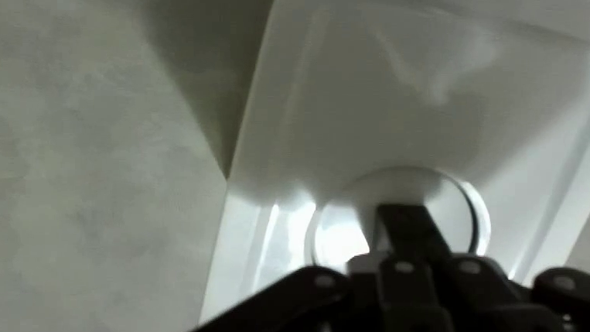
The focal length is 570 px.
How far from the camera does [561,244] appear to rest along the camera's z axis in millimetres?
180

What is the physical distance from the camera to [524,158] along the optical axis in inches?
6.84

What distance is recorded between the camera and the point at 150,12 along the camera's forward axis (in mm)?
296

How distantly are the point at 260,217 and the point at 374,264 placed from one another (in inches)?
1.90

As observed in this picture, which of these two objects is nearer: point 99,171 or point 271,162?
point 271,162

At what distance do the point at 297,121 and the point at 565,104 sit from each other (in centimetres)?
8.0

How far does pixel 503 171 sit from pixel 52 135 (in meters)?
0.25

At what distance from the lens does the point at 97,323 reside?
0.37m

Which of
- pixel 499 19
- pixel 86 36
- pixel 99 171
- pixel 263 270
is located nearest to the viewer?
pixel 499 19

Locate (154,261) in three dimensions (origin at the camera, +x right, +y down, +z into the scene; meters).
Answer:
(-0.087, 0.059, 0.353)

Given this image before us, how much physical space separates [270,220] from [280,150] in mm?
23

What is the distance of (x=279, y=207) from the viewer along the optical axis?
0.582ft

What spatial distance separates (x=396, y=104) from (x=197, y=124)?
174mm

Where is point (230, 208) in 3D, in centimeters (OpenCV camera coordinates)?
(-2.0, 1.3, 17.7)

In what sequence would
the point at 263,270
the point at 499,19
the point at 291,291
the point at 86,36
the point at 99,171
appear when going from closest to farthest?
the point at 291,291 → the point at 499,19 → the point at 263,270 → the point at 86,36 → the point at 99,171

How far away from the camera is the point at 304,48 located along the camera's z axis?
161mm

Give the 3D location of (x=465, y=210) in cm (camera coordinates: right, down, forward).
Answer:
(5.4, 1.4, 17.8)

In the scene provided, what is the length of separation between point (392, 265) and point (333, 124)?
0.06 metres

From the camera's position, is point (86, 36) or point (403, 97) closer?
point (403, 97)

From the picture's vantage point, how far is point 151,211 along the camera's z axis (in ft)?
1.11

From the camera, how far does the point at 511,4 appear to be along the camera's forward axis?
15.6cm

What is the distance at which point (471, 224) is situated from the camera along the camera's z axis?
179mm
